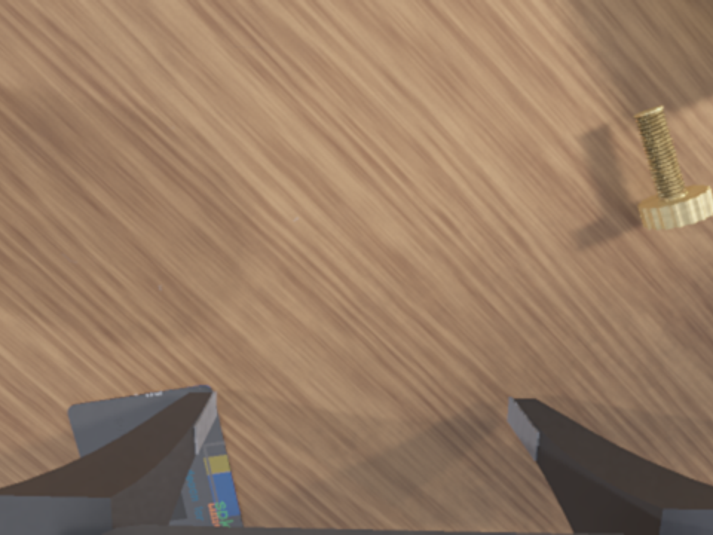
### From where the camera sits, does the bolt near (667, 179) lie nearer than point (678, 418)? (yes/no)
Yes

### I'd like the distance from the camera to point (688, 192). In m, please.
0.159 meters

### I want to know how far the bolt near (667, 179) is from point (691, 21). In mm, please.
50 millimeters

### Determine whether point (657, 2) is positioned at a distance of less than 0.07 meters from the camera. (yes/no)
No

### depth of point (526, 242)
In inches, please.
6.8 inches

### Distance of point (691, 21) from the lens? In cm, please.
16.1 centimeters

